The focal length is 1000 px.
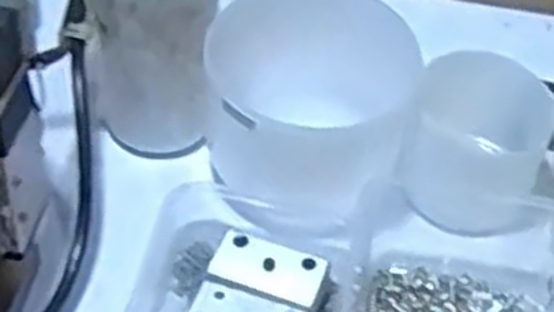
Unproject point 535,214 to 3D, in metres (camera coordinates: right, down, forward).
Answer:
(0.158, 0.036, 0.608)

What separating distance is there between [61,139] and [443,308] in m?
0.26

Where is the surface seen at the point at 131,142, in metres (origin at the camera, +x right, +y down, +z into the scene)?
(-0.091, -0.008, 0.634)

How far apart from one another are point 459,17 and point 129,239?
0.971ft

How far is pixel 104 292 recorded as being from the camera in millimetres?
576

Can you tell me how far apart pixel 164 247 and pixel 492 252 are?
0.632 feet

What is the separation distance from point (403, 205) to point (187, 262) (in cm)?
13.1

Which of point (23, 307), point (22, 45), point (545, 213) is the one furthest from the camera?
point (545, 213)

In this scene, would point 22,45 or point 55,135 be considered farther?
point 55,135

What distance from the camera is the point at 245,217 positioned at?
0.59 metres

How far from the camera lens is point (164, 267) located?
1.871 feet

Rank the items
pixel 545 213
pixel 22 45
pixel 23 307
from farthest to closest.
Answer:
pixel 545 213 → pixel 23 307 → pixel 22 45

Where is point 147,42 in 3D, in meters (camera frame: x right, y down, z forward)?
(-0.072, -0.062, 0.562)

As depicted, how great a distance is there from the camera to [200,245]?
0.58 m

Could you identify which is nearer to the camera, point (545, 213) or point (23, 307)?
point (23, 307)

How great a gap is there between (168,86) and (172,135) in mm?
45

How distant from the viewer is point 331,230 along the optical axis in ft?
1.90

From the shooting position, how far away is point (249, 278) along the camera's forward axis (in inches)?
21.15

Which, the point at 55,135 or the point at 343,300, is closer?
the point at 343,300

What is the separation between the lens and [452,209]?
59.8 centimetres

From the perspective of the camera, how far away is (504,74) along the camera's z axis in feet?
1.99

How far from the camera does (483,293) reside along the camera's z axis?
1.864 ft

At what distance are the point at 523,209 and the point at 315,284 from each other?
15.0cm
